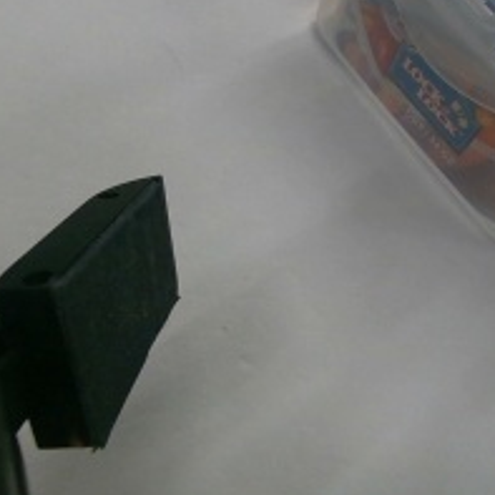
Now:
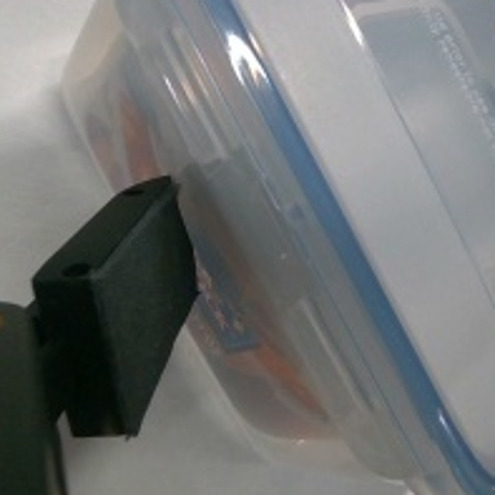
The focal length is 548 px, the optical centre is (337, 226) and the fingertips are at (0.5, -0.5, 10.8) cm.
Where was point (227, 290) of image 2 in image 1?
[452, 94]
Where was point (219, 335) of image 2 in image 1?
[451, 142]
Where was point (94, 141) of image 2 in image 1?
[344, 49]
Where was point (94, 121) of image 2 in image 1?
[342, 35]
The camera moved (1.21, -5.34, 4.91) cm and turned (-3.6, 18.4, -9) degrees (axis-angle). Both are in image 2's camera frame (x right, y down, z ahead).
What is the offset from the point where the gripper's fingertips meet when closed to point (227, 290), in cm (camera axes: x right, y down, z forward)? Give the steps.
Match in image 1: (452, 94)
Lens distortion: small
With the camera's turn undone = (452, 94) rotated by (3.6, -18.4, 9) degrees = (297, 66)
Disparity in y = 66 - 290 = -224 px
Pixels from centre = 66 - 226 = -160 px
Depth = (focal length · move down - pixels from centre · move ahead) / disparity = (548 · (-5.34) - (-160) · 4.91) / (-224) = (-2926.32 - (-785.6)) / (-224) = -2140.72 / (-224) = 9.6 cm
Right of the camera = (x - centre x) · depth / focal length = (227 - 337) · 9.6 / 548 = -1.9 cm
Down from the camera = (y - centre y) · depth / focal length = (290 - 226) · 9.6 / 548 = 1.1 cm
From the fingertips = (right, down, depth) - fingertips = (-1.9, 1.1, 9.6) - (0.5, -0.5, 10.8) = (-2.4, 1.6, -1.2) cm
Between the fingers? maybe
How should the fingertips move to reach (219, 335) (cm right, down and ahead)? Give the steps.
Match in image 1: (451, 142)
Lens distortion: small
With the camera's turn undone = (451, 142) rotated by (3.6, -18.4, 9) degrees = (288, 113)
Disparity in y = 113 - 335 = -222 px
Pixels from centre = 113 - 226 = -113 px
Depth = (focal length · move down - pixels from centre · move ahead) / disparity = (548 · (-5.34) - (-113) · 4.91) / (-222) = (-2926.32 - (-554.83)) / (-222) = -2371.49 / (-222) = 10.7 cm
Right of the camera = (x - centre x) · depth / focal length = (219 - 337) · 10.7 / 548 = -2.3 cm
Down from the camera = (y - centre y) · depth / focal length = (335 - 226) · 10.7 / 548 = 2.1 cm
From the fingertips = (right, down, depth) - fingertips = (-2.3, 2.1, 10.7) - (0.5, -0.5, 10.8) = (-2.8, 2.6, -0.1) cm
Between the fingers? no
